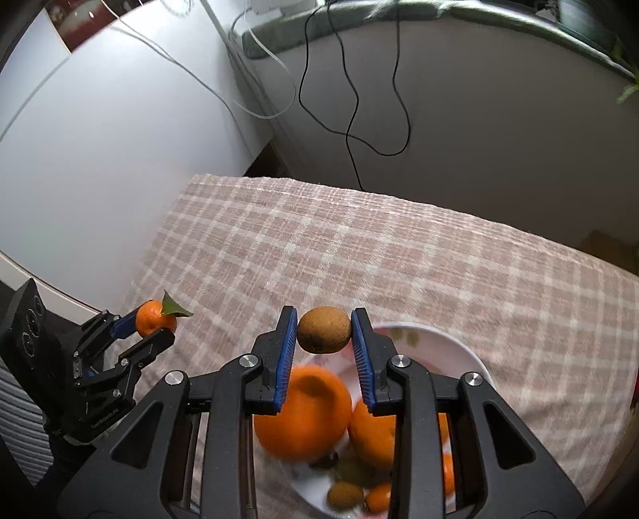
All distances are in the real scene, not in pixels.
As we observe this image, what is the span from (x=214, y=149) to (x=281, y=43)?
283 mm

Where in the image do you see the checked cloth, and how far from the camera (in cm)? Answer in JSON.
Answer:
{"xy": [360, 247], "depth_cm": 25.9}

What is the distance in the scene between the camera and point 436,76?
1.042 feet

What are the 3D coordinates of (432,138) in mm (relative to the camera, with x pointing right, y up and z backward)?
(240, 245, -452)

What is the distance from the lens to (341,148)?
573 mm

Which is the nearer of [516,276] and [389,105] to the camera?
[516,276]

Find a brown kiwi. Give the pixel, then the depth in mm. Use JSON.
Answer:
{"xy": [324, 329], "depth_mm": 116}

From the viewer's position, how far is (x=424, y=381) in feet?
0.220

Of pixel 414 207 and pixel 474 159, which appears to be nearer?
pixel 414 207

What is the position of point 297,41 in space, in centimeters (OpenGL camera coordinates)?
(-4.6, 40.8, -34.5)

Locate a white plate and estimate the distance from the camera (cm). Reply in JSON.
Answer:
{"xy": [447, 343], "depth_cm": 16.2}

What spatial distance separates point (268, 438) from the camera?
0.118 metres

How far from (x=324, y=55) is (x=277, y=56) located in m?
0.110

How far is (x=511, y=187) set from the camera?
0.428m

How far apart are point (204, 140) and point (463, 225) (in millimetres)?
522

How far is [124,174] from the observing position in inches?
12.88

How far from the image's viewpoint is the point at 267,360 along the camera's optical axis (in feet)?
0.273

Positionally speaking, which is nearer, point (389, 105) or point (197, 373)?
point (197, 373)

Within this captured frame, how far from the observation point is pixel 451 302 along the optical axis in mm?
203

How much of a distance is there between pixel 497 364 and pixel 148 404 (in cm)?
24.3
